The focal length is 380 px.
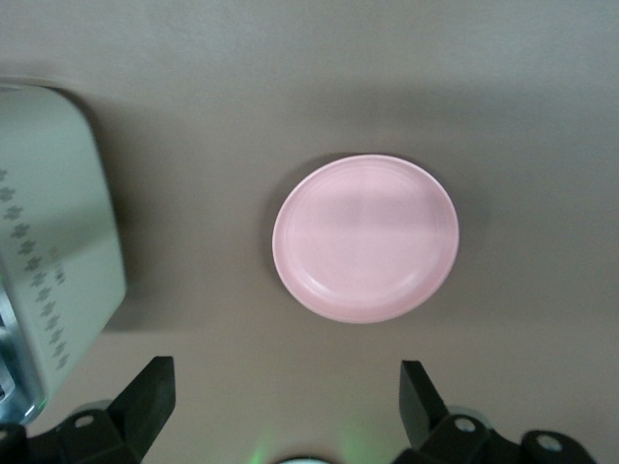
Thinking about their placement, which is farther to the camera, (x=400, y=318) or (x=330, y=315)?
(x=400, y=318)

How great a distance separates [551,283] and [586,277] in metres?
0.043

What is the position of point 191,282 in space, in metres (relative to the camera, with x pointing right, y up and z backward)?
(-0.139, -0.060, -0.452)

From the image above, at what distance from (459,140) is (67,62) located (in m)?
0.384

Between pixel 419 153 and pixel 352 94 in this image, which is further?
pixel 419 153

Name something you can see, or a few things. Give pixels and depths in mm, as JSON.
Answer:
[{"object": "pink plate", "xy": [365, 237], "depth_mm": 430}]

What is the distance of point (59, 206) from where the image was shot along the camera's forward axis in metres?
0.307

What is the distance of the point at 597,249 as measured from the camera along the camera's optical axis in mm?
443

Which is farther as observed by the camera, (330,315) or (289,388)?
(289,388)

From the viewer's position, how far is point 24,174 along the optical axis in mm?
271

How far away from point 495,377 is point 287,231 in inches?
14.29

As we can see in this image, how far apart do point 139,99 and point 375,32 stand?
230 millimetres

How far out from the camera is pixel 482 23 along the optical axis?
1.131 feet

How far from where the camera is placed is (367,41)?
0.350 m

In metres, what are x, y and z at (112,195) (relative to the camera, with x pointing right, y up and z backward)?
(-0.209, 0.039, -0.405)

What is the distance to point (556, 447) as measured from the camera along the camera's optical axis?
9.3 centimetres

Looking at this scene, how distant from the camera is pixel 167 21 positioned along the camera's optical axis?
34.0 centimetres

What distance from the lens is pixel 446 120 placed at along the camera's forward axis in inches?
14.98
